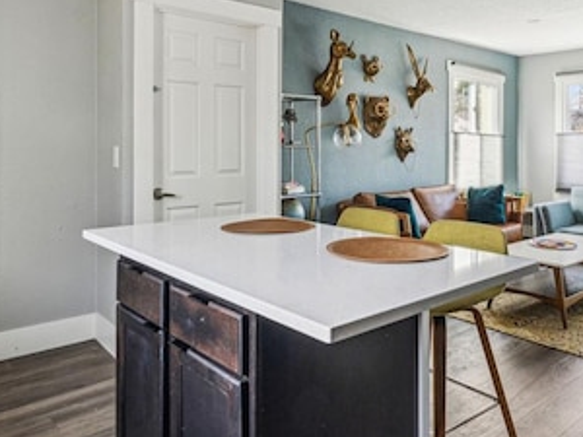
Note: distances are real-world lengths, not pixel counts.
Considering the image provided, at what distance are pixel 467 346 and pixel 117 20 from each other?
285 centimetres

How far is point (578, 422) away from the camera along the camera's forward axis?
2375 mm

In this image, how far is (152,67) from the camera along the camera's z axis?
10.4 feet

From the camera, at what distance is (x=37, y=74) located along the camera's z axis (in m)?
3.30

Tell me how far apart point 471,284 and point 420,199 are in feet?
13.1

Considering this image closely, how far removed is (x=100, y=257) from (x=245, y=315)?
8.06 ft

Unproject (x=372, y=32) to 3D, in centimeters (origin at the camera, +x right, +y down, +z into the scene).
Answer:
(81, -185, 503)

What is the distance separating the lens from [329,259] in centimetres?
165

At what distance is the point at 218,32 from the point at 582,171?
4944mm

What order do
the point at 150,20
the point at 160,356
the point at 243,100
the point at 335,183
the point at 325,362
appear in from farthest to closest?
the point at 335,183, the point at 243,100, the point at 150,20, the point at 160,356, the point at 325,362

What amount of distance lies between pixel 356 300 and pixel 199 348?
546 millimetres

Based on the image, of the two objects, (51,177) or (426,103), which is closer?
(51,177)

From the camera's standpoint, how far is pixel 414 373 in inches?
64.1

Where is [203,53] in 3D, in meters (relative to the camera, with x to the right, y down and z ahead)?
(-0.56, -1.09, 3.44)

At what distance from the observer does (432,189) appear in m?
5.35

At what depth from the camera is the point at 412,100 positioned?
543cm

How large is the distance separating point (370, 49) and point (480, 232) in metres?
3.50

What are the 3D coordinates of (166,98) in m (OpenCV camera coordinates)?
(-0.75, -0.76, 3.31)

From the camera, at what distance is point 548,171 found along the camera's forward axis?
6586 millimetres

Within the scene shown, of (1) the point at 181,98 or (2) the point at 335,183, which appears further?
(2) the point at 335,183

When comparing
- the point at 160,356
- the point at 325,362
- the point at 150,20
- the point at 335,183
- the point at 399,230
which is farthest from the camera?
the point at 335,183

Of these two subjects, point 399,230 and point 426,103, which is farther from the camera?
point 426,103

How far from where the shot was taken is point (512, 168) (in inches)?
268
